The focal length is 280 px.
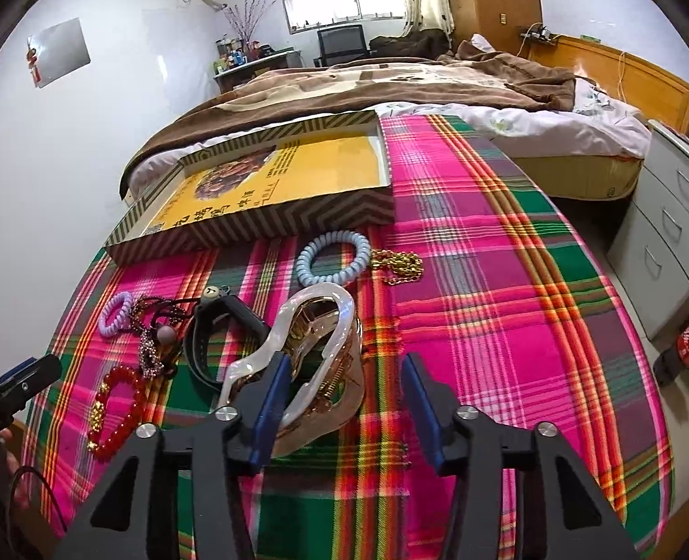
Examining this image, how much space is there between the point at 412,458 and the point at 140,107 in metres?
2.10

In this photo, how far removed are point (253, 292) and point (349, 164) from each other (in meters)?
0.18

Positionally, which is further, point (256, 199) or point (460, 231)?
point (256, 199)

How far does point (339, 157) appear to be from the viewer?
1.023ft

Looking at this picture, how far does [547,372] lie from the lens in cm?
11.7

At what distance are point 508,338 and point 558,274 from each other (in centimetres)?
7.2

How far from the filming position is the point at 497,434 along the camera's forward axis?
2.46 inches

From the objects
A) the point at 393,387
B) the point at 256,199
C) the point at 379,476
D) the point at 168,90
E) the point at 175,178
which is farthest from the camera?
the point at 168,90

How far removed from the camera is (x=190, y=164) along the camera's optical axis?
39.7 centimetres

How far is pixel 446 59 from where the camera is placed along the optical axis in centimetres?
142.6

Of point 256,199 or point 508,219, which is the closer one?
point 508,219

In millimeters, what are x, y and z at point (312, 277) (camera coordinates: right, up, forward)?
(-20, 2, 180)

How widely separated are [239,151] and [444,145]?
0.30 m

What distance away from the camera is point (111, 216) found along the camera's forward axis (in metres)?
1.12

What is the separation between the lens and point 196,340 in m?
0.16

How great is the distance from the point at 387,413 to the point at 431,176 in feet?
0.74

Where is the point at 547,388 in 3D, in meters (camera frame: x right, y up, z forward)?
(0.108, -0.056, 0.112)

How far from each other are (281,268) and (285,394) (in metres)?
0.12

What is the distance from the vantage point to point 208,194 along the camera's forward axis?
1.034 feet

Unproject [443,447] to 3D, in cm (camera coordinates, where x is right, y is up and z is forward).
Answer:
(2.8, -4.7, 6.5)

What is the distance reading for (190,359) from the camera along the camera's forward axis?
14.8 centimetres

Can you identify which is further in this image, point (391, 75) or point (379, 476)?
point (391, 75)

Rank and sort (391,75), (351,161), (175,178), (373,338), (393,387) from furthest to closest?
(391,75)
(175,178)
(351,161)
(373,338)
(393,387)
